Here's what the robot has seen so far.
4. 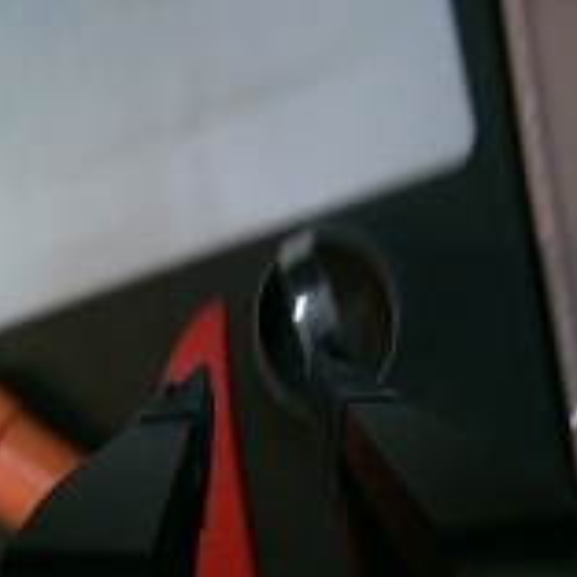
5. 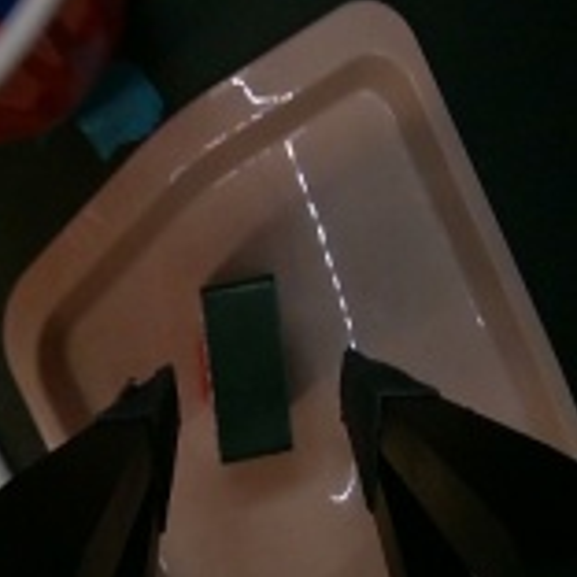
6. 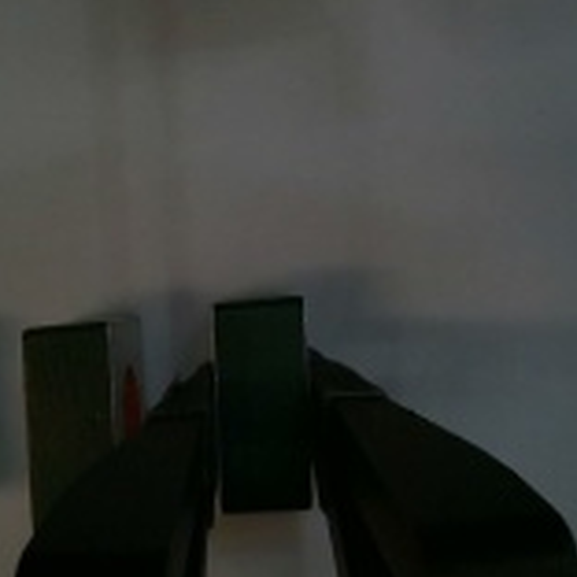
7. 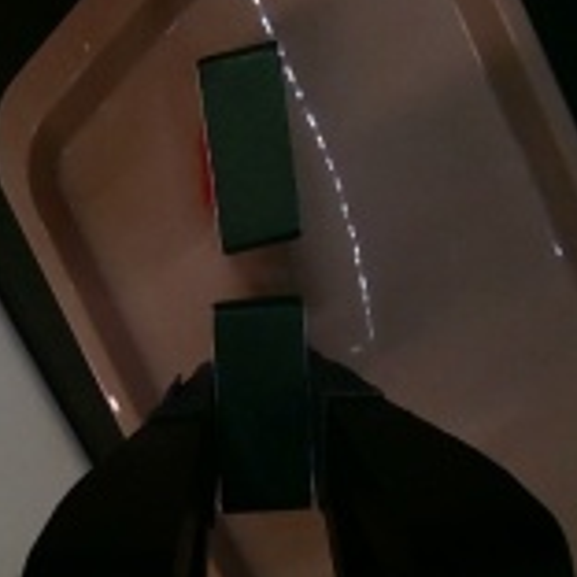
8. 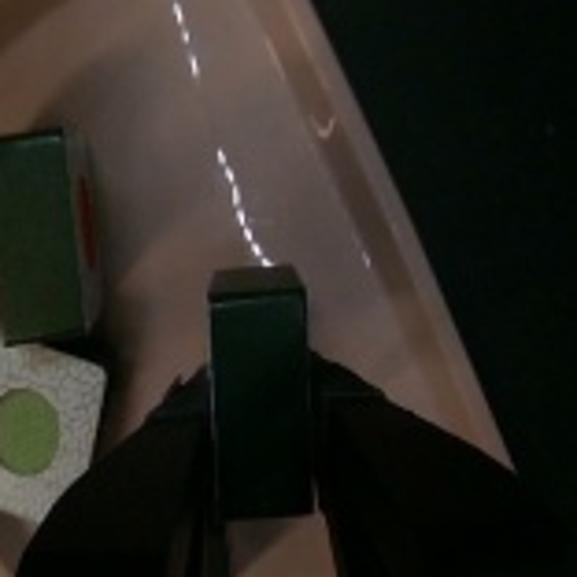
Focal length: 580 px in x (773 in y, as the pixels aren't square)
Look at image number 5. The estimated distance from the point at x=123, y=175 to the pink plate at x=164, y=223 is 19 millimetres.
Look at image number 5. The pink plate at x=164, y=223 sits 210 millimetres from the camera.
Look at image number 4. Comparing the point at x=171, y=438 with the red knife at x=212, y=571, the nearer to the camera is the point at x=171, y=438.
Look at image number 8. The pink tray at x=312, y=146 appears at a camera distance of 184 millimetres.
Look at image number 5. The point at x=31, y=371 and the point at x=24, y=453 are 27 millimetres apart.
